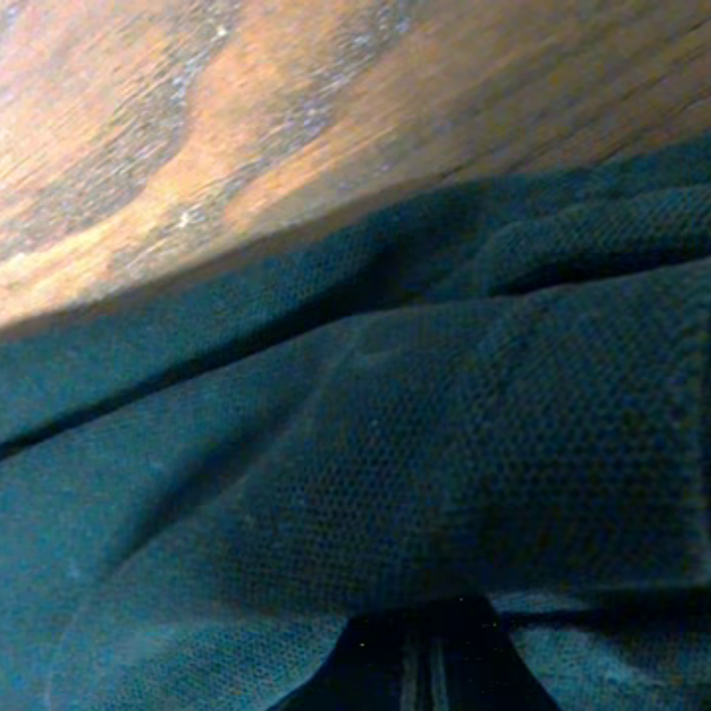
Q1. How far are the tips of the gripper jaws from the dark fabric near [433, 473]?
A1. 4.1 centimeters

